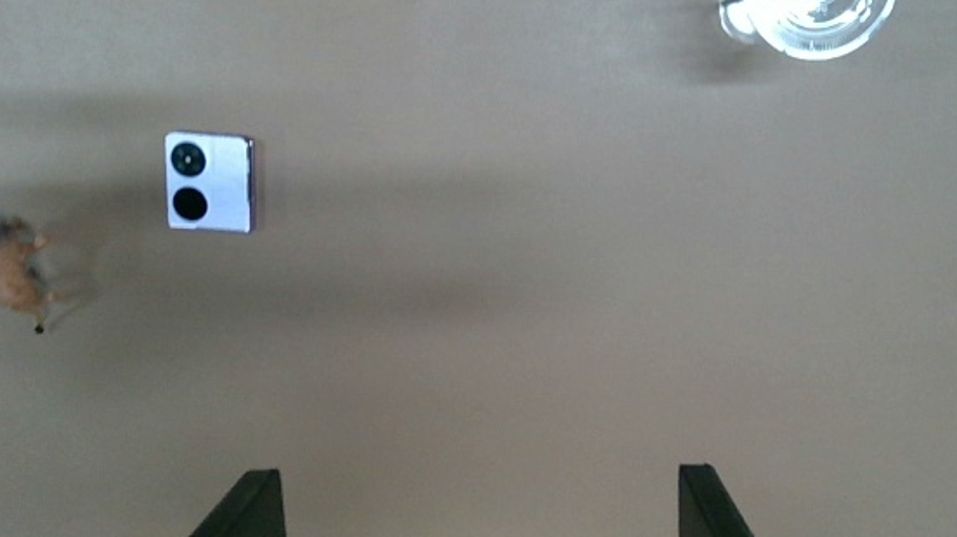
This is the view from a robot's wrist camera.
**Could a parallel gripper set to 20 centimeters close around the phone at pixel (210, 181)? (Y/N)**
Y.

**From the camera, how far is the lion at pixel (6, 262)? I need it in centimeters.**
59.4

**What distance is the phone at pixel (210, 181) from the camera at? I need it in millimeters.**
595

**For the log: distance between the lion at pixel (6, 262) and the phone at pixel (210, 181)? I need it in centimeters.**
19.8

